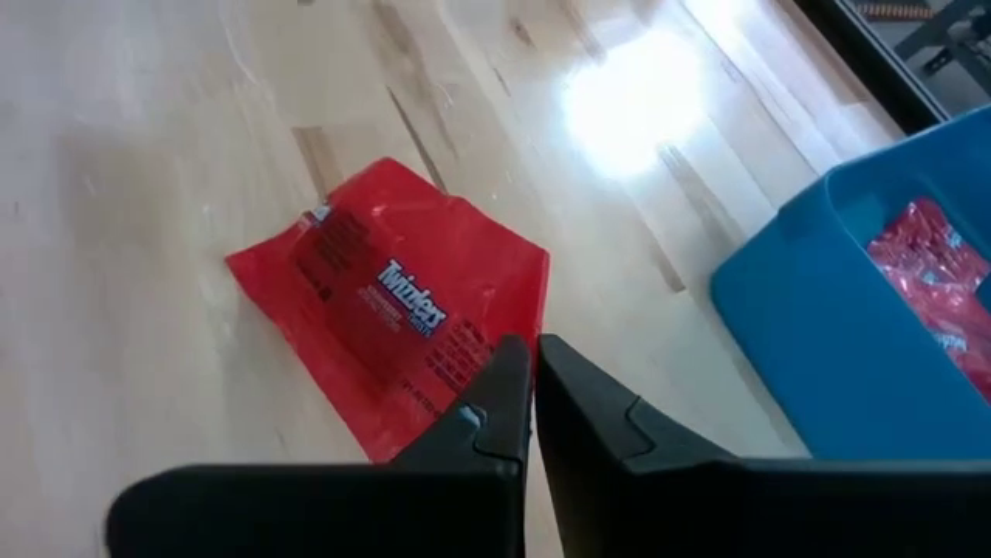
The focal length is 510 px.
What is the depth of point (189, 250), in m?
0.155
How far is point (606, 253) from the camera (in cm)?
21.1
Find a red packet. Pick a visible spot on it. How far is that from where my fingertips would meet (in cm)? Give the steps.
Where the fingertips would meet: at (542, 362), depth ≈ 10.9 cm
Red packet: at (394, 284), depth ≈ 13.6 cm
Ahead = object depth − fingertip depth = 13.6 − 10.9 = 2.7 cm
Right of the fingertips ≈ -3.7 cm
Down from the fingertips ≈ -1.6 cm
Distance = √(ahead² + right² + down²) = √(2.7² + (-3.7)² + (-1.6)²) = 4.9 cm
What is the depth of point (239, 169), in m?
0.172
